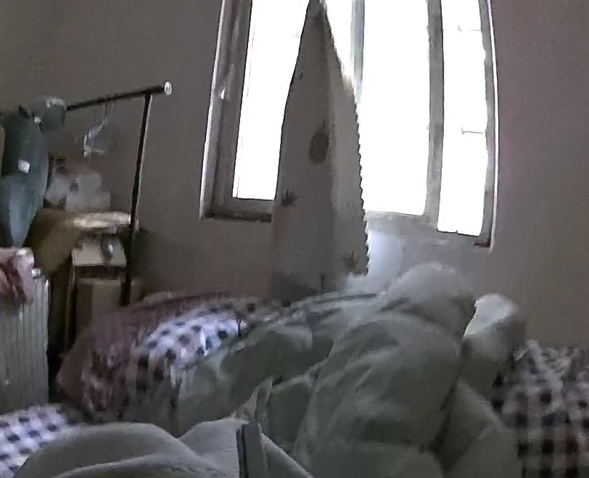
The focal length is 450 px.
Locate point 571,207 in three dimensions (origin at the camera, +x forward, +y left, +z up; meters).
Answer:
(1.061, -0.763, 0.120)

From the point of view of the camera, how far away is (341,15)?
140.2 centimetres

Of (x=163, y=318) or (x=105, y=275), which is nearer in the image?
(x=163, y=318)

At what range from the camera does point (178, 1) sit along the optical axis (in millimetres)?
1659

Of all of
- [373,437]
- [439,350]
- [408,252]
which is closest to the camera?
[373,437]

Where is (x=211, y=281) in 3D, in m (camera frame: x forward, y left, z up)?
(1.514, 0.285, -0.143)

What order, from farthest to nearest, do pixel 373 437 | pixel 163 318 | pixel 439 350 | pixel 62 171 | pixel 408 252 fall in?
pixel 62 171 → pixel 408 252 → pixel 163 318 → pixel 439 350 → pixel 373 437

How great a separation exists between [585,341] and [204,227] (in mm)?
1266

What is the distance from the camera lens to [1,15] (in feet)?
5.594

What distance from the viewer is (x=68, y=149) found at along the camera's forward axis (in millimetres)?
1628

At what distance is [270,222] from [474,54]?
900 mm

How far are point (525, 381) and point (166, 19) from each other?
5.854ft

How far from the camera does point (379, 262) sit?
1306 mm

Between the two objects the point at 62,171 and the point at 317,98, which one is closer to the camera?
the point at 317,98

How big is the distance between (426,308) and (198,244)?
1057mm

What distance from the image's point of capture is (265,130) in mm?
1549

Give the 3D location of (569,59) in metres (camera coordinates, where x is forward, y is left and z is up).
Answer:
(1.071, -0.827, 0.567)

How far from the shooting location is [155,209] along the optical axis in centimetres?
161.8

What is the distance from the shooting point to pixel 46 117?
145.6cm

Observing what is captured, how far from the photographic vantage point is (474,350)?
68.7cm

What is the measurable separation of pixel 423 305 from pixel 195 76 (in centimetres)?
131.9

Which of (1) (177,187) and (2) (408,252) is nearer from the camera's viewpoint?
(2) (408,252)

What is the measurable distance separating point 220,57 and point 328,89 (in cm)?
51.9
